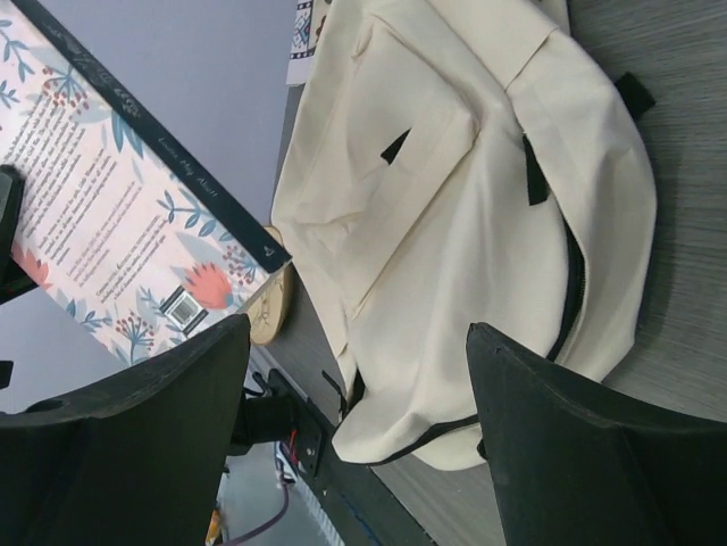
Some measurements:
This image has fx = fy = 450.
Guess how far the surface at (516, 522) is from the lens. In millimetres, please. 100 millimeters
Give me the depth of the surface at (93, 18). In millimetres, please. 653 millimeters
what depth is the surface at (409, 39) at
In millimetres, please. 349 millimeters
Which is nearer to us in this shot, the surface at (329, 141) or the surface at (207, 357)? The surface at (207, 357)
